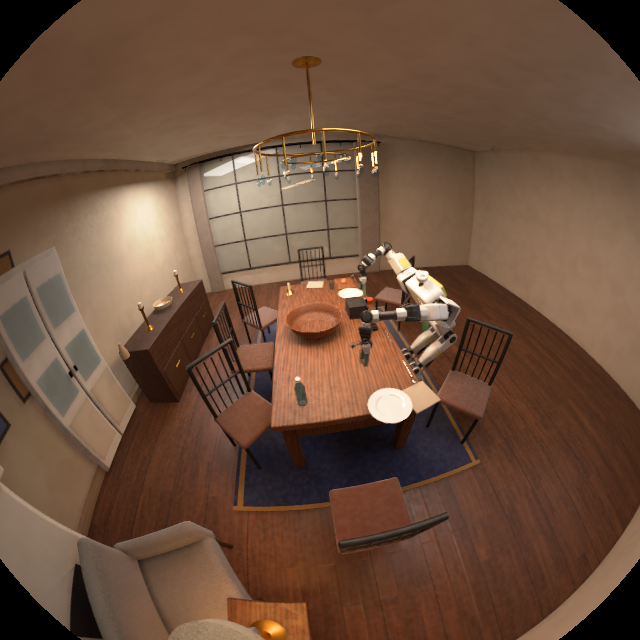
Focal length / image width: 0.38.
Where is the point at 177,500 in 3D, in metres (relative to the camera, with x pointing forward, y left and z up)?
(1.475, 1.293, -1.638)

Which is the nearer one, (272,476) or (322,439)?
(272,476)

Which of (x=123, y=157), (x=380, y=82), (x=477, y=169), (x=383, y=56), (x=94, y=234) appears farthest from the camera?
(x=477, y=169)

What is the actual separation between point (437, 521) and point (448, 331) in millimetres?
1637

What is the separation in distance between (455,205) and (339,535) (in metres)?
6.606

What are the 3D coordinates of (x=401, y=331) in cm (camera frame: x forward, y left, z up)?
(344.5, -121.5, -17.1)

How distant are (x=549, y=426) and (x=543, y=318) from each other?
2.781m

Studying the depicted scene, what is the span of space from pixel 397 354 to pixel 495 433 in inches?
56.21

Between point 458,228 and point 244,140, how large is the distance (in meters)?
5.436

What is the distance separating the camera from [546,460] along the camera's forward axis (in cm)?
131.8

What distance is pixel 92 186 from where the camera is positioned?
174.1 centimetres

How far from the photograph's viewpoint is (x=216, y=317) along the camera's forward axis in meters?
2.087

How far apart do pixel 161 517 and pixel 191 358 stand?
2.189 meters

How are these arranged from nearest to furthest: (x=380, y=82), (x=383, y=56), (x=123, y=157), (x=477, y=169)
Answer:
(x=383, y=56), (x=380, y=82), (x=123, y=157), (x=477, y=169)

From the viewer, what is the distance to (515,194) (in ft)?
11.293

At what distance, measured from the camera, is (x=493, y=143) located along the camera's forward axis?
300.5 cm

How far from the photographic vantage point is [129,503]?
131.6 cm

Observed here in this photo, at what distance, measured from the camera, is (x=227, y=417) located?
1.807 metres

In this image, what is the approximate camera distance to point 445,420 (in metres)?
2.060

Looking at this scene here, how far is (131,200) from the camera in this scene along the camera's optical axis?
8.712 feet

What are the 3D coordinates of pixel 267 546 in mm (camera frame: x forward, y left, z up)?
(1214, 397, -1711)

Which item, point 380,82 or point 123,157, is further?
point 123,157

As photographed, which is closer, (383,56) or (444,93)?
(383,56)
